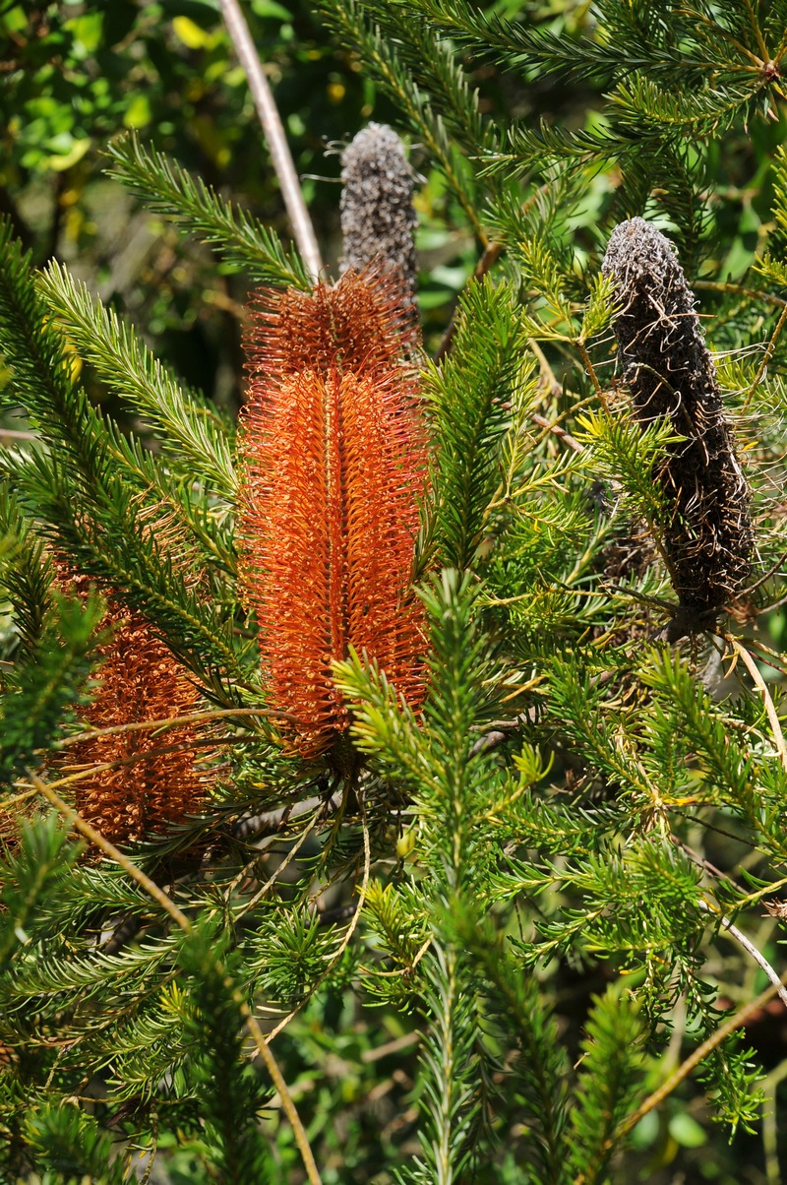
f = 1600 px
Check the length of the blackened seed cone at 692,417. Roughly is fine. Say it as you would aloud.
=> sixteen centimetres
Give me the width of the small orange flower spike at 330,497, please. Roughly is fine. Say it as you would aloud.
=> seven centimetres
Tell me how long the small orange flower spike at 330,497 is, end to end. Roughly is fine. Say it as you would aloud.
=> nineteen centimetres
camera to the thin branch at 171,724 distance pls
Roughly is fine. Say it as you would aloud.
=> sixty centimetres
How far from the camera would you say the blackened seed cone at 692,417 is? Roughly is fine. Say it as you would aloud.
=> sixty-three centimetres
